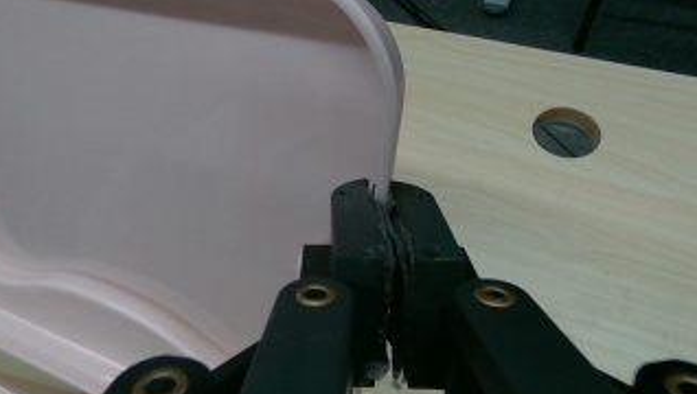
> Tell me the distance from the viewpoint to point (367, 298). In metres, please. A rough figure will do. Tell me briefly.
Around 0.08 m.
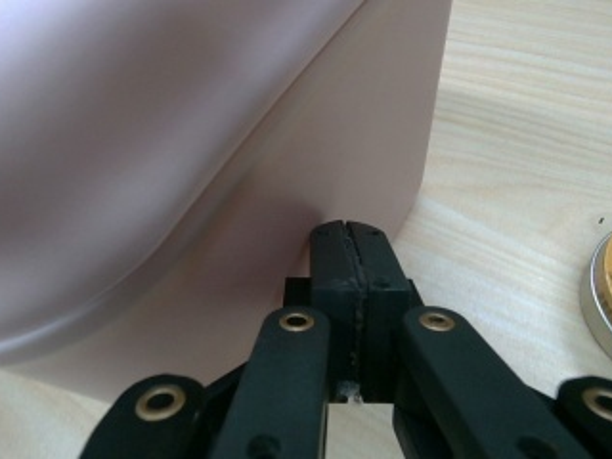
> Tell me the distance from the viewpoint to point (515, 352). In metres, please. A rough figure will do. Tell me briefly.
Around 0.16 m.
